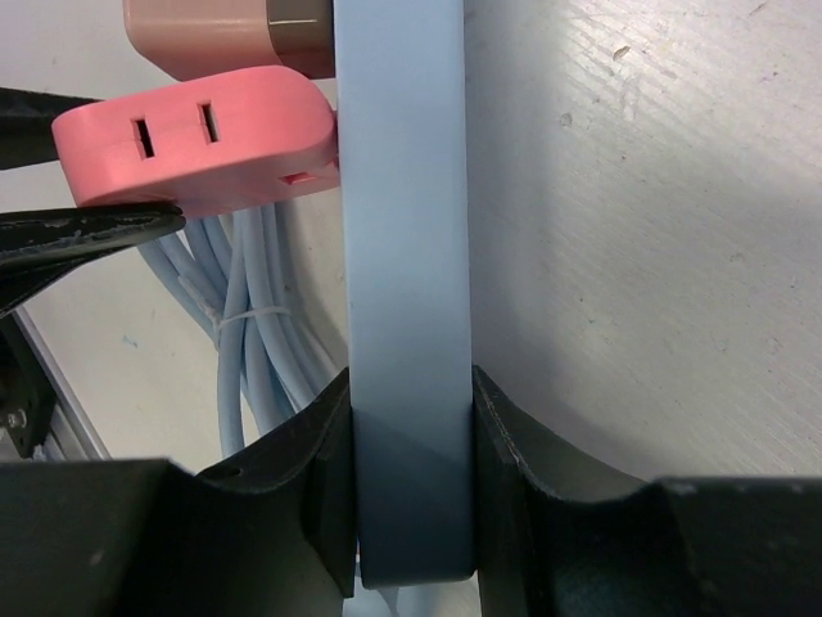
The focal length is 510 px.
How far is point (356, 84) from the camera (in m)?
0.102
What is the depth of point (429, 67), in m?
0.103
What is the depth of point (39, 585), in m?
0.030
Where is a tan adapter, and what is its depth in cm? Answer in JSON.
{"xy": [195, 39], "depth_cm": 10.7}
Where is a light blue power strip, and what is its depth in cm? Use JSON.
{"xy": [401, 58], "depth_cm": 10.2}
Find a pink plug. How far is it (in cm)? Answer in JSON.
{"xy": [226, 142], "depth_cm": 9.7}
